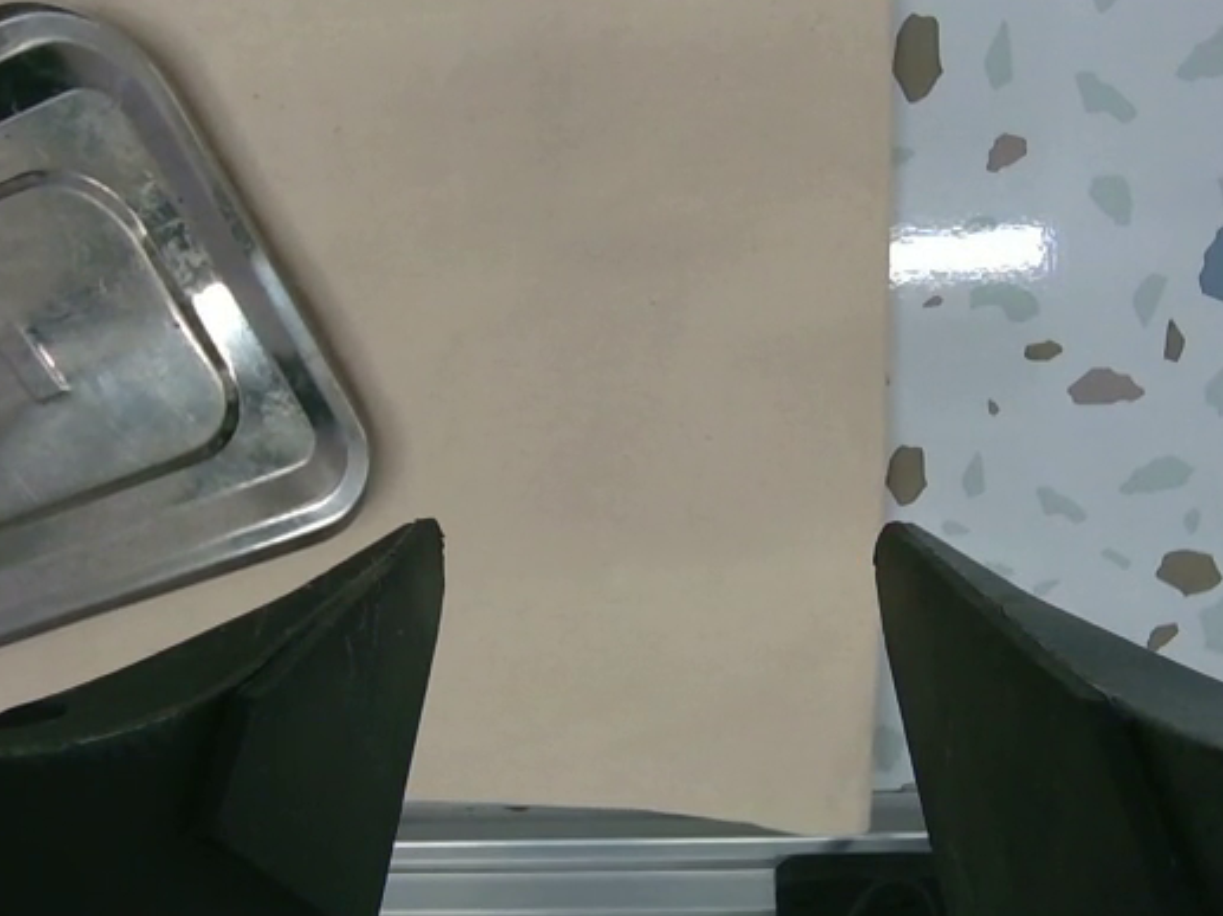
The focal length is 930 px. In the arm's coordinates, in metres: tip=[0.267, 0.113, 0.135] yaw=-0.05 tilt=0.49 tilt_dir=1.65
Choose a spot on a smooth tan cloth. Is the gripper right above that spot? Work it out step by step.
Smooth tan cloth: at (540, 110)
Spot straight below the gripper: (694, 326)
Gap right in the picture ≈ -0.041 m
Gap up in the picture ≈ 0.059 m
Picture right, in the arm's axes = (cos(yaw), sin(yaw)) = (cos(-0.05), sin(-0.05)) = (0.999, -0.050)
Picture up, in the arm's axes = (-sin(yaw), cos(yaw)) = (0.050, 0.999)
Move = gap right * picture right + gap up * picture up = -0.041 * (0.999, -0.050) + 0.059 * (0.050, 0.999) = (-0.038, 0.061) m
New position = tip + move = (0.267, 0.113) + (-0.038, 0.061) = (0.229, 0.174) m
Length of the move = sqrt((-0.038)^2 + 0.061^2) = 0.072 m
Lined up (within 0.02 m)? 0.072 >= 0.02, so no
